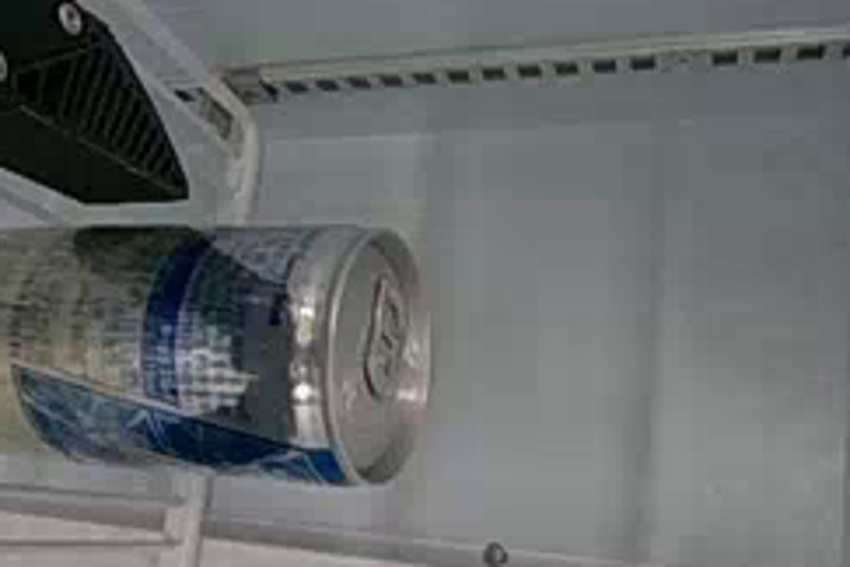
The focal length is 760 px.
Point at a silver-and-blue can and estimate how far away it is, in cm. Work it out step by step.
Pixel: (103, 348)
Edge pixels: (124, 225), (124, 463)
Size in the image = 463 - 225 = 238 px
Actual size: about 4.8 cm
Depth = focal length * actual size / size in the image = 760 * 4.8 / 238 = 15.3 cm
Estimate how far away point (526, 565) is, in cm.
29.5
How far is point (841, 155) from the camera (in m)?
0.286
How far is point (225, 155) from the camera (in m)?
0.340
